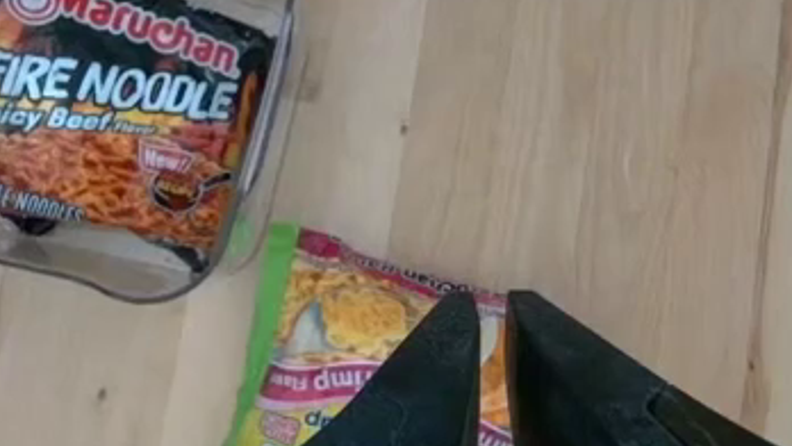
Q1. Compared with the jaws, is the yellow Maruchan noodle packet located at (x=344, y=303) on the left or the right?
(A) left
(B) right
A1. A

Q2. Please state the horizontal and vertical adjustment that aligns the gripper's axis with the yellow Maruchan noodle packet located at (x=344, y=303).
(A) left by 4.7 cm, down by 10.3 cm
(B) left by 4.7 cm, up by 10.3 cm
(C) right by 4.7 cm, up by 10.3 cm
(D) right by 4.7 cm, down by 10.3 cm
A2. A

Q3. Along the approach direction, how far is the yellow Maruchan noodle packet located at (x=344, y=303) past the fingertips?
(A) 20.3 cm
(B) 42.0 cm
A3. A

